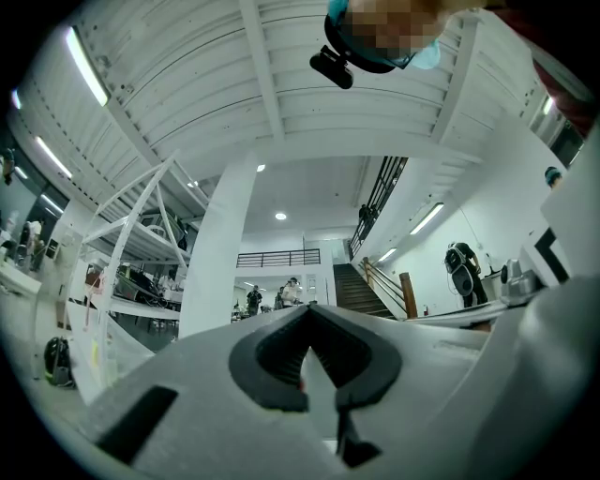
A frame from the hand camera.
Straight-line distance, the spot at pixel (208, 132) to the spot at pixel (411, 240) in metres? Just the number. 5.41
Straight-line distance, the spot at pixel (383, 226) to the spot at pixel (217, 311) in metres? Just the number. 3.85
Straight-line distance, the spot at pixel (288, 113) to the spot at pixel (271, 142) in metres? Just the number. 0.39
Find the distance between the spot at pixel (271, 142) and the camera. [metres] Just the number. 1.50
